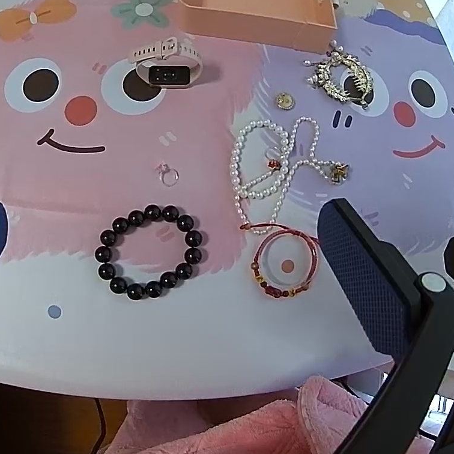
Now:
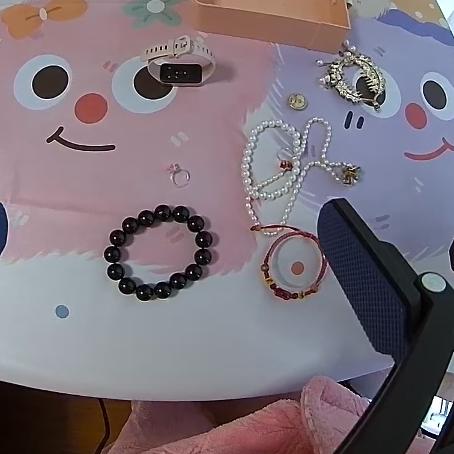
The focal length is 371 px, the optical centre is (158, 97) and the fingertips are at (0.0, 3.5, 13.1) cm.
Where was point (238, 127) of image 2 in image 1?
[226, 127]
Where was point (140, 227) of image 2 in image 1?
[130, 227]
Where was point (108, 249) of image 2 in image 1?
[99, 249]
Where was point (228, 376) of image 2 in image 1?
[221, 374]
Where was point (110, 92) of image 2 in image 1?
[99, 94]
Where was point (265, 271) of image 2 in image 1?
[255, 269]
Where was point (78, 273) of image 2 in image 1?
[69, 273]
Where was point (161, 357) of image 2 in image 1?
[153, 356]
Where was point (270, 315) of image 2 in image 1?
[261, 313]
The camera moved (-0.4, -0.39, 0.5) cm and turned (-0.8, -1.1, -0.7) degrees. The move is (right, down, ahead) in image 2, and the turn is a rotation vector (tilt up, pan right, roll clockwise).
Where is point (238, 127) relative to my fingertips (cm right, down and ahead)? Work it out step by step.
Match in image 1: (226, 127)
Lens distortion: small
With the camera's turn undone = (226, 127) rotated by (0.8, 1.1, 0.7) degrees = (233, 123)
Disparity in x = 233 - 238 = -5 px, too small to triangulate
Estimated depth ≈ 35.8 cm
Right of the camera ≈ 7.9 cm
Down from the camera ≈ 2.9 cm
From the fingertips = (right, down, depth) - fingertips = (7.9, 2.9, 35.8) - (0.0, 3.5, 13.1) = (7.9, -0.6, 22.7) cm
Between the fingers? no
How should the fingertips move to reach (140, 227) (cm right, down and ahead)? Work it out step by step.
Match in image 1: (130, 227)
Lens distortion: small
With the camera's turn undone = (130, 227) rotated by (0.8, 1.1, 0.7) degrees = (136, 221)
Disparity in y = 221 - 227 = -6 px, too small to triangulate
Estimated depth ≈ 31.6 cm
Right of the camera ≈ -1.6 cm
Down from the camera ≈ 11.5 cm
From the fingertips = (right, down, depth) - fingertips = (-1.6, 11.5, 31.6) - (0.0, 3.5, 13.1) = (-1.6, 8.0, 18.5) cm
Between the fingers? no
